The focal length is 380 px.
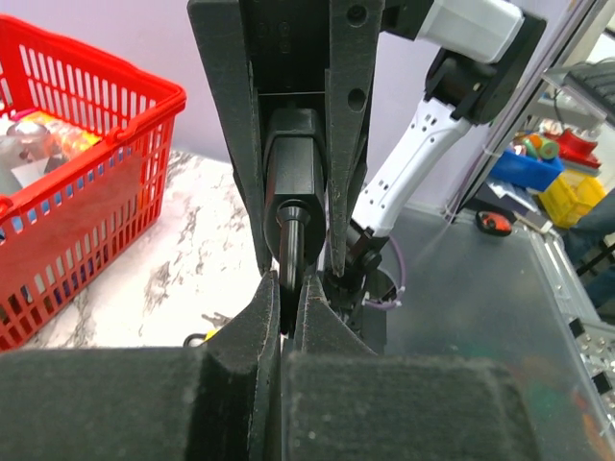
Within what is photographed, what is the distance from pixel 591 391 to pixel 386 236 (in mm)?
450

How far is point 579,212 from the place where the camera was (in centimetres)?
256.9

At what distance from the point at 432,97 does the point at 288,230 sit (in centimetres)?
41.7

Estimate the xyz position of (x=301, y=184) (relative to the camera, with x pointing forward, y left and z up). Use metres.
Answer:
(0.145, 0.003, 0.019)

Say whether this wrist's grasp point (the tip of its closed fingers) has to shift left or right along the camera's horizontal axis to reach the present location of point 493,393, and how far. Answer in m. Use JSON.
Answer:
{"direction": "right", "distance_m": 0.022}

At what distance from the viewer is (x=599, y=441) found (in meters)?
0.566

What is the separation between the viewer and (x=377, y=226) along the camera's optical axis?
53.7 centimetres

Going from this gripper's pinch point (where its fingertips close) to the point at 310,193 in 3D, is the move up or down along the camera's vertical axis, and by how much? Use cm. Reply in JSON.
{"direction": "up", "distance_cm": 3.4}

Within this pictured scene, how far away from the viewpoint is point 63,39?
0.535 meters

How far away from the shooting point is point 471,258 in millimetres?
795

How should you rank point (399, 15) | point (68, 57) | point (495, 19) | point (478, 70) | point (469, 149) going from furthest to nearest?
point (469, 149) > point (68, 57) > point (478, 70) > point (495, 19) > point (399, 15)

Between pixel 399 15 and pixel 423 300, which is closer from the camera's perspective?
pixel 399 15

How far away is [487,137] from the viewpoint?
74.8cm

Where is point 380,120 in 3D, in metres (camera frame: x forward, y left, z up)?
(0.767, -0.143, 0.234)

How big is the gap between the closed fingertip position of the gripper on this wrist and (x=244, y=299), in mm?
461

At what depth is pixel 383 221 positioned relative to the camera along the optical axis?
53.5 centimetres

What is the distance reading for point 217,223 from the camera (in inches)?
27.27

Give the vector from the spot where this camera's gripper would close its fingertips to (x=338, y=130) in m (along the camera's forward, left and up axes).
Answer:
(0.019, -0.019, 0.066)

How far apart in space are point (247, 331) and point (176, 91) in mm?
509

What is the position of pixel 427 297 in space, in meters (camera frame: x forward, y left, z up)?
(0.689, -0.214, -0.114)

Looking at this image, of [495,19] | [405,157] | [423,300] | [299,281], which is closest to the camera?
[299,281]

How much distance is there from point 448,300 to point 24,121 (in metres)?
0.745

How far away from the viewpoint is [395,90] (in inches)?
28.43

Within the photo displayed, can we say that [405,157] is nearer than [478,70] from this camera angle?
No

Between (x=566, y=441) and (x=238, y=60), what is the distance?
685 millimetres

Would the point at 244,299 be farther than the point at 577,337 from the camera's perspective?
No

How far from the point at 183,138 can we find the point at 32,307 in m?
0.506
